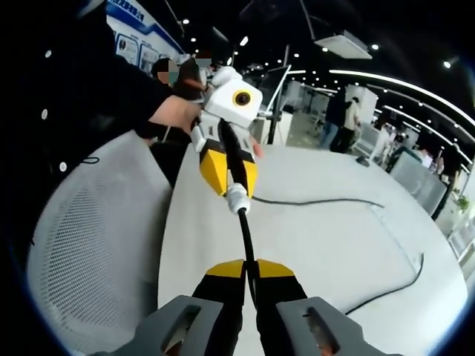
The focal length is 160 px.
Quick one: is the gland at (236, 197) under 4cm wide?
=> Yes
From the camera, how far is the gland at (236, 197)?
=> Around 15.0cm
